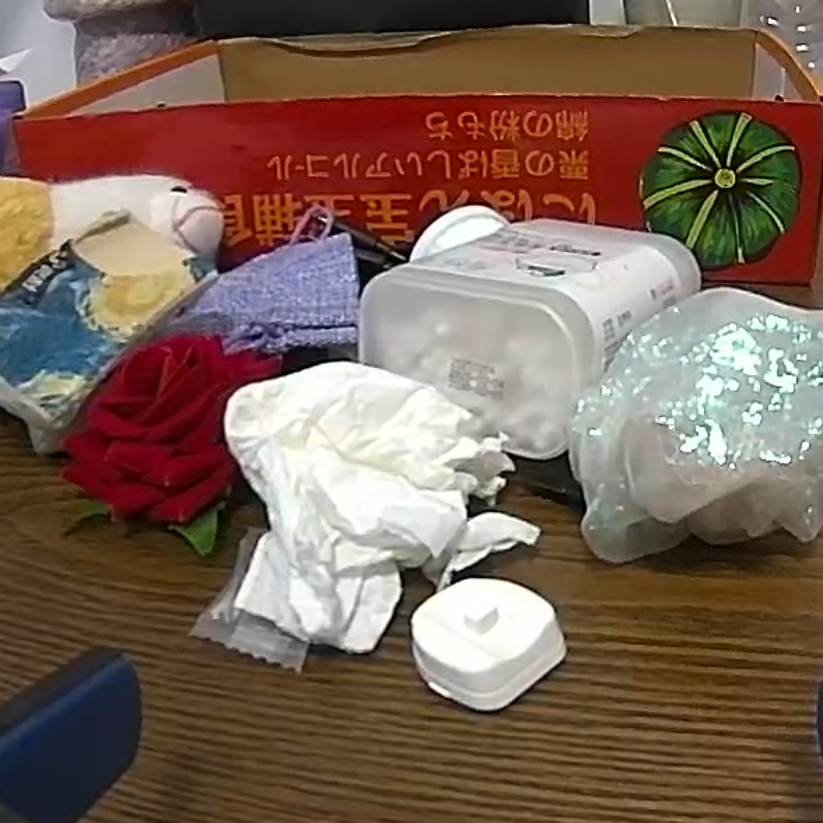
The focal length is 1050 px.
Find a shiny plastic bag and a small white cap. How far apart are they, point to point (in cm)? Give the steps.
Shiny plastic bag: pixel (725, 428), depth ≈ 19.7 cm
Small white cap: pixel (490, 645), depth ≈ 19.1 cm
Difference in the image plane ≈ 6.0 cm
Depth difference = 19.7 - 19.1 = 0.6 cm
Distance = √(difference in the image plane² + depth difference²) = √(6.0² + 0.6²) = 6.0 cm
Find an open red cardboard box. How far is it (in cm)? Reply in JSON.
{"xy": [424, 163], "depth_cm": 37.4}
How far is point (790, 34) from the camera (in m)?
0.644
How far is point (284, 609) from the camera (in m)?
0.201
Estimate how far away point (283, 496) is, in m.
0.207
